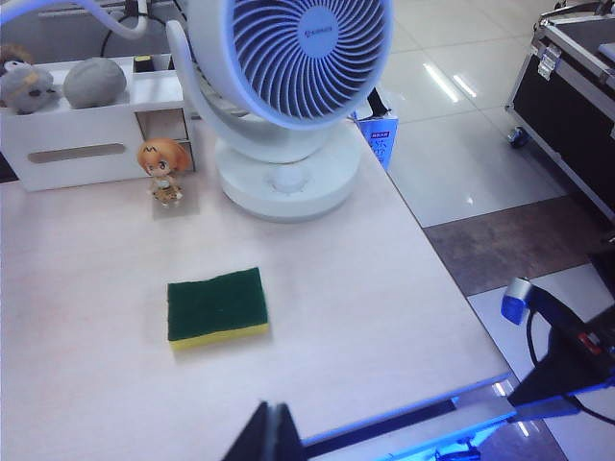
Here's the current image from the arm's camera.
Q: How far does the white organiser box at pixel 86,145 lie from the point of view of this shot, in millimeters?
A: Somewhere near 573 millimeters.
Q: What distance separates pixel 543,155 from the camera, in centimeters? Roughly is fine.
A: Depth: 191 centimeters.
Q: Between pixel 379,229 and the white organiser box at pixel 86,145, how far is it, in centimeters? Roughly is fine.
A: Around 40 centimeters.
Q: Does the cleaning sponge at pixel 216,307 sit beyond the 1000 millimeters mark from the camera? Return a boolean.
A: false
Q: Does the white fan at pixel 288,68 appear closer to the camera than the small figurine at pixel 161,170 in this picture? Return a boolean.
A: true
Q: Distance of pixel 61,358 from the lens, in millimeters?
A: 455 millimeters or so.
